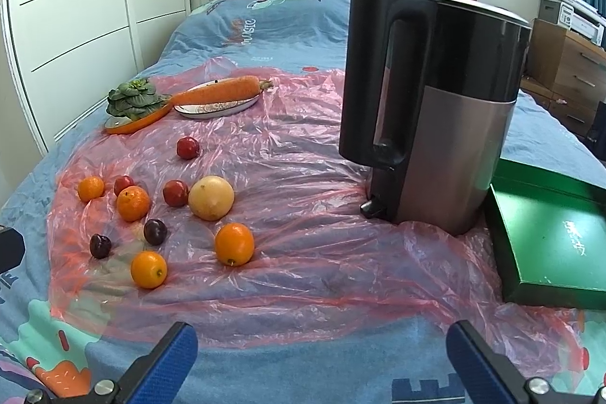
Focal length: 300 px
Find the depth of the smooth round orange at pixel (234,243). (Unit: centimetres) Answer in JSON. Answer: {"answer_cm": 26.4}
Compared to 6cm, is the smooth round orange at pixel (234,243) wider? Answer in JSON. Answer: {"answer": false}
What's the camera's distance to the carrot at pixel (231,89), in centimetres? Answer in JSON. Answer: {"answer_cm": 50.2}
How far is it from the carrot at pixel (231,89) over to the smooth round orange at pixel (234,243), in centimetres? Answer in JSON. Answer: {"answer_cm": 38.8}
